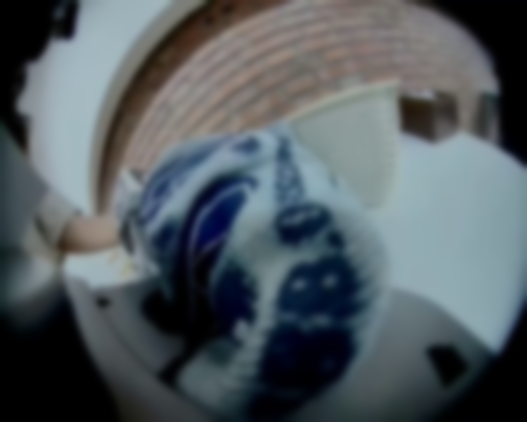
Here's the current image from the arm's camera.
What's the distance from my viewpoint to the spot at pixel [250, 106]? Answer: 34.1 centimeters
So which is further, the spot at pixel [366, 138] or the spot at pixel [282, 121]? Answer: The spot at pixel [282, 121]
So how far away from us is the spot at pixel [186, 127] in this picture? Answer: 38.5 centimeters
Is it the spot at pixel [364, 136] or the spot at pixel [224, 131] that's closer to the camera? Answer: The spot at pixel [364, 136]
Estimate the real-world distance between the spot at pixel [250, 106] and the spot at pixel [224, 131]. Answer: 12.6 centimeters
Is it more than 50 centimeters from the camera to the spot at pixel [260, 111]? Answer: No
